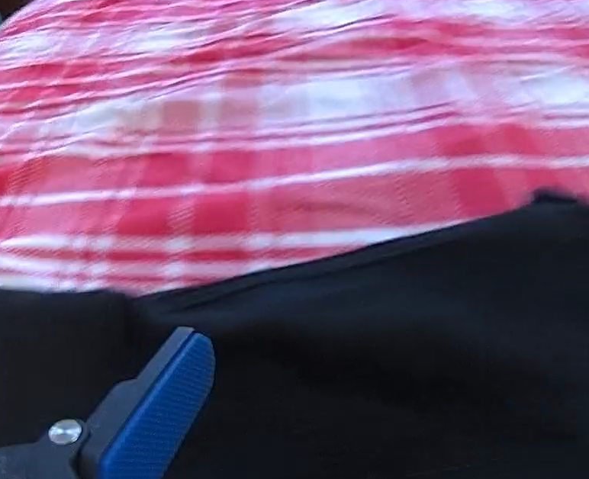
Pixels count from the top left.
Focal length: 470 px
Input: From where the camera sits, does the spot at pixel (108, 288) lie nearer than the spot at pixel (56, 140)?
Options: No | Yes
Output: Yes
Input: When you look at this picture and think about how far things are from the camera, which would you say is nearer, the black pants at pixel (419, 403) or the spot at pixel (509, 10)?
Options: the black pants at pixel (419, 403) | the spot at pixel (509, 10)
Output: the black pants at pixel (419, 403)
Input: Has the spot at pixel (588, 396) got more than 0.2 meters of space between it and the camera?
Options: No | Yes
Output: No
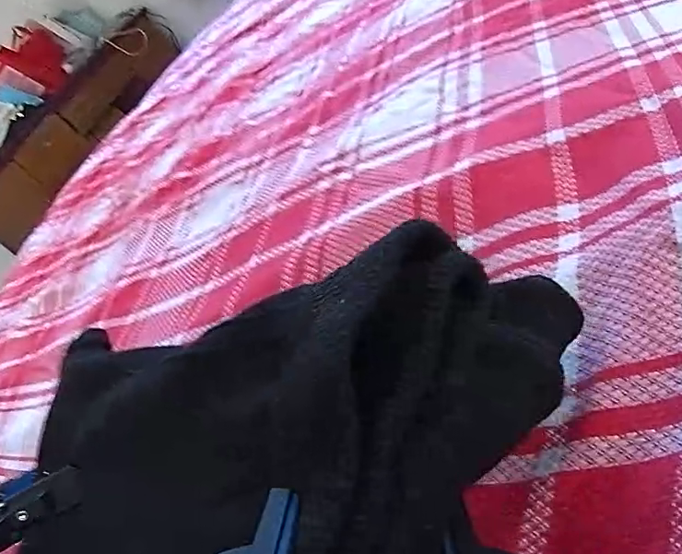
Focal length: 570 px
Input: From where the camera sits, does the spot at pixel (249, 280) lie nearer than the wooden cabinet at pixel (60, 135)?
Options: Yes | No
Output: Yes
Input: When you look at this picture and think about how far things are from the camera, which would you say is nearer, the spot at pixel (59, 271) or the spot at pixel (633, 71)?
Options: the spot at pixel (633, 71) | the spot at pixel (59, 271)
Output: the spot at pixel (633, 71)
Input: Has the spot at pixel (160, 542) got more than 0.3 meters of space between it and the camera?
Options: No | Yes
Output: No
